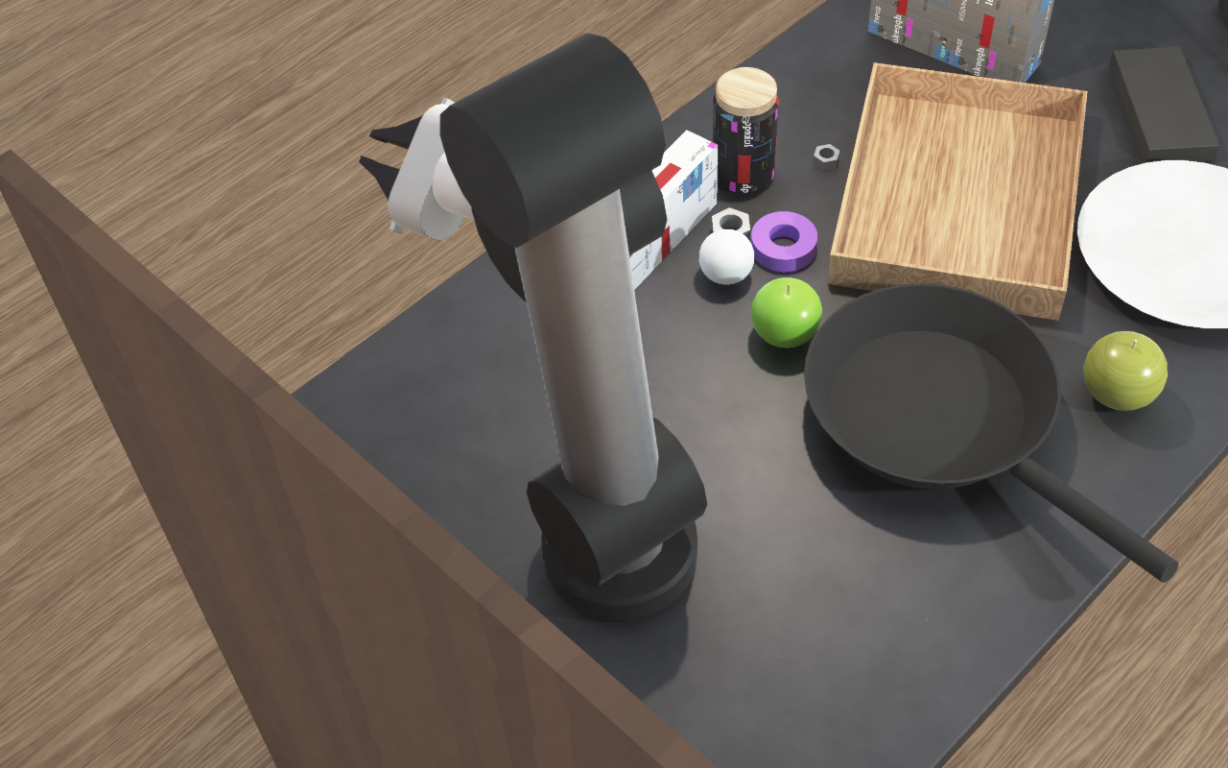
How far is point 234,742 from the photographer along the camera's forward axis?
84.09 inches

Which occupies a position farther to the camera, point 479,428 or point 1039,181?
point 1039,181

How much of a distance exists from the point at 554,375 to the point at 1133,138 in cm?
85.9

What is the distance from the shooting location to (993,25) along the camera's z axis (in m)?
1.770

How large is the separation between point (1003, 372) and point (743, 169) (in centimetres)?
35.2

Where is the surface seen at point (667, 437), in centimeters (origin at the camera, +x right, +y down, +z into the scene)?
(4.5, 4.5, 135.6)

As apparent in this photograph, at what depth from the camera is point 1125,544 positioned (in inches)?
53.81

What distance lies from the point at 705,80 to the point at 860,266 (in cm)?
137.0

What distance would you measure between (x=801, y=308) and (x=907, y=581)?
0.951ft

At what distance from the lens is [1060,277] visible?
5.308 ft

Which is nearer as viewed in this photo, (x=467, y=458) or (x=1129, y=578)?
(x=467, y=458)

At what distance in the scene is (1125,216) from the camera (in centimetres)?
168.0

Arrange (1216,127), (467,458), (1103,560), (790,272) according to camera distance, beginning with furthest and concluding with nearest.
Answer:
(1216,127) > (790,272) > (467,458) > (1103,560)

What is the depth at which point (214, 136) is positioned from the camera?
2.868 meters

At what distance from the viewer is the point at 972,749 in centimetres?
209.0

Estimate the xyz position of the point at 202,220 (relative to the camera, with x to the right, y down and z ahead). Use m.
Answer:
(-0.706, -0.281, 2.740)

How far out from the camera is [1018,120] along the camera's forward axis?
178.1cm
